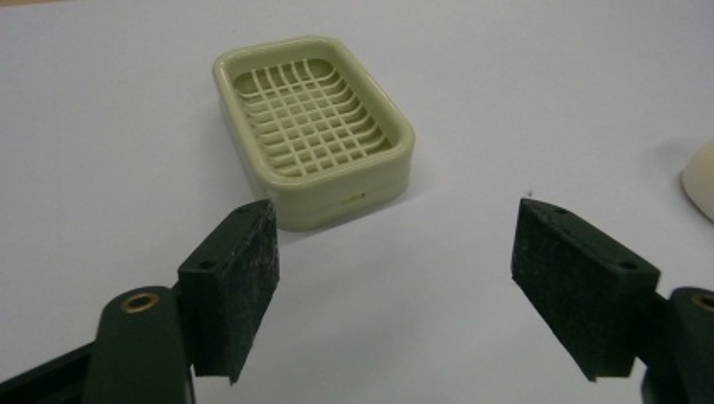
Q: For my depth test, please say which of the surface at (189, 47) and the grid floor at (312, 118) is the farther object.
A: surface at (189, 47)
Q: Distance to the surface at (462, 180) exceeds distance to the surface at (100, 295) by how much? (in inches)
A: 2.1
Q: Which is the far one, the surface at (650, 276) or the surface at (187, 234)?
A: surface at (187, 234)
Q: How far from the surface at (462, 180) is the grid floor at (312, 118)? (in inches)
A: 3.8
Q: Depth reading at the surface at (214, 297)? (in inches)
A: 2.6
